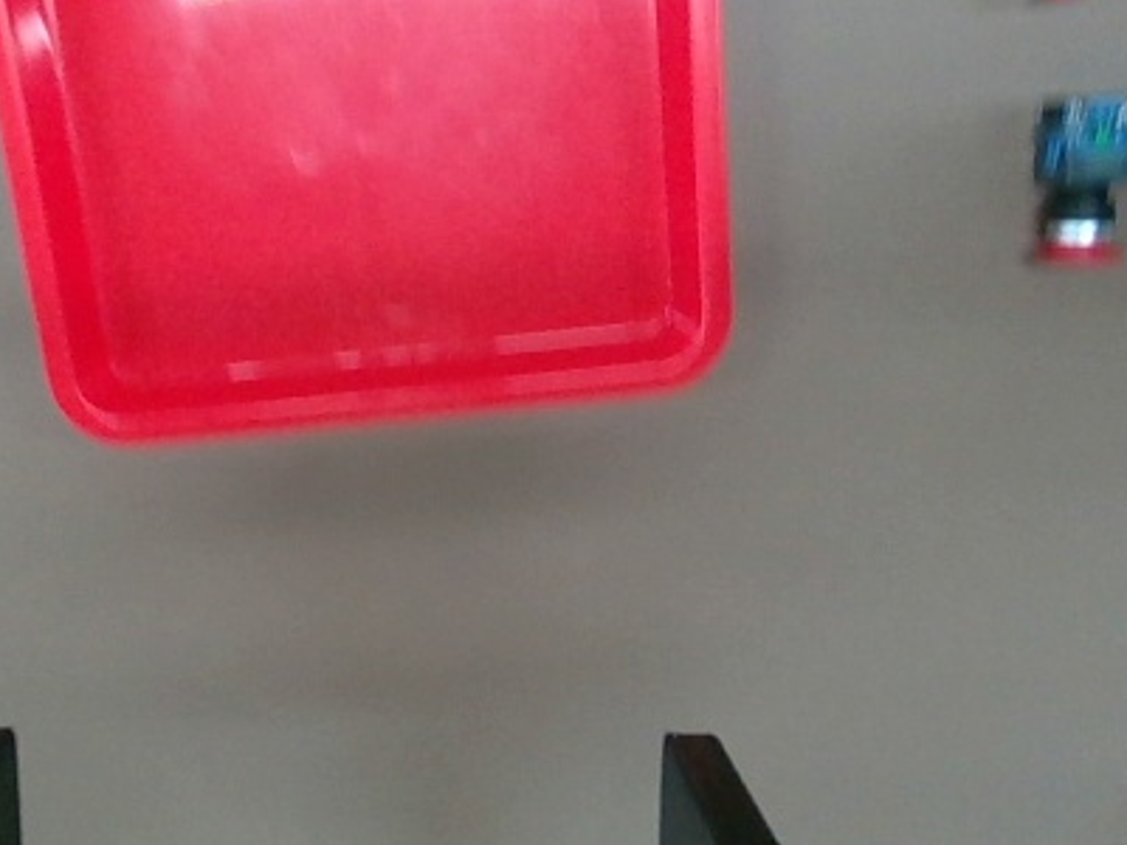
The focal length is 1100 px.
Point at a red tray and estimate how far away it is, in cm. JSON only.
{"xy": [362, 122], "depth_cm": 52.5}
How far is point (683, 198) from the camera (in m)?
0.523
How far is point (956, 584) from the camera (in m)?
0.589
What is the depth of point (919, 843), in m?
0.629
